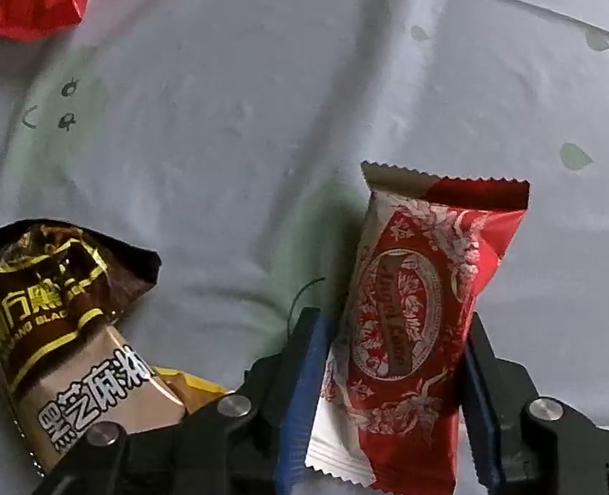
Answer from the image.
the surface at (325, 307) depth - 12.7 cm.
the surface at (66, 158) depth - 13.9 cm.
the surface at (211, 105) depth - 14.3 cm.
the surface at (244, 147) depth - 13.9 cm.
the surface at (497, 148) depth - 13.7 cm.
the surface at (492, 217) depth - 10.5 cm.
